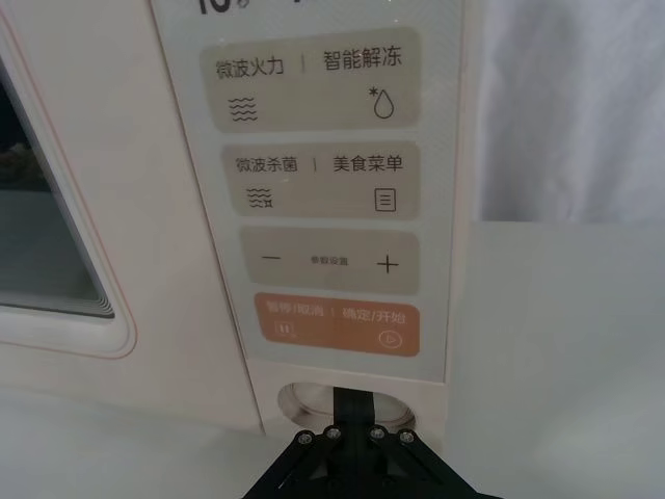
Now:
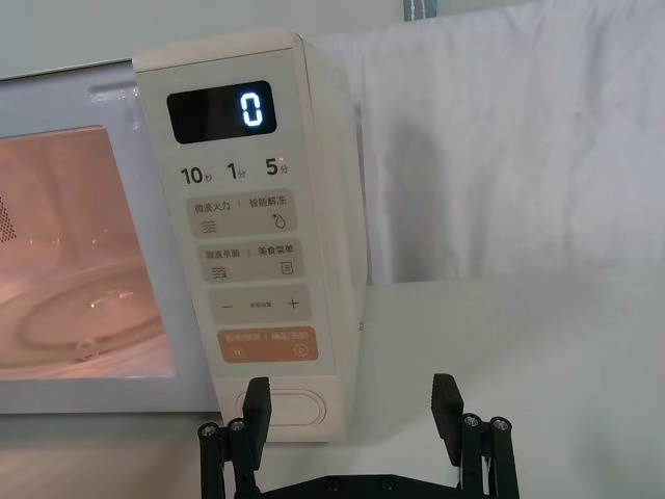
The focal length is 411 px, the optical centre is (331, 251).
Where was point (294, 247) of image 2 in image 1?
[405, 161]
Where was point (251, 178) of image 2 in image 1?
[332, 3]
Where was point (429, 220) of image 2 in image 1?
[544, 141]
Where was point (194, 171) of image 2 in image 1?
out of view
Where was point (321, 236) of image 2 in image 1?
[463, 142]
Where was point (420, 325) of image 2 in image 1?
[530, 285]
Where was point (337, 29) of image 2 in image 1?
out of view
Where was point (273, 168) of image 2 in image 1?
out of view
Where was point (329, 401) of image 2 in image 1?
[424, 415]
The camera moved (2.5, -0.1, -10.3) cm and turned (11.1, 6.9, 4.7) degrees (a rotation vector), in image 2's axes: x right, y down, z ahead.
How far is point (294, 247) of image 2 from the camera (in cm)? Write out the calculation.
Match in image 1: (405, 161)
Lens distortion: small
Without the rotation = (405, 161) rotated by (-11.1, -6.9, -4.7) degrees = (349, 239)
Disparity in x = 349 - 294 = 55 px
Pixels from centre = 349 - 331 = 18 px
Depth = (focal length * move right - pixels from centre * move ahead) / disparity = (411 * 2.5 - 18 * (-10.3)) / 55 = (1027.5 - (-185.4)) / 55 = 1212.9 / 55 = 22.1 cm
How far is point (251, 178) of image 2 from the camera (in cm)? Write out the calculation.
Match in image 1: (332, 3)
Lens distortion: small
Without the rotation = (332, 3) rotated by (-11.1, -6.9, -4.7) degrees = (269, 102)
Disparity in y = 102 - 178 = -76 px
Pixels from centre = 102 - 251 = -149 px
Depth = (focal length * move down - pixels from centre * move ahead) / disparity = (411 * (-0.1) - (-149) * (-10.3)) / (-76) = (-41.1 - 1534.7) / (-76) = -1575.8 / (-76) = 20.7 cm
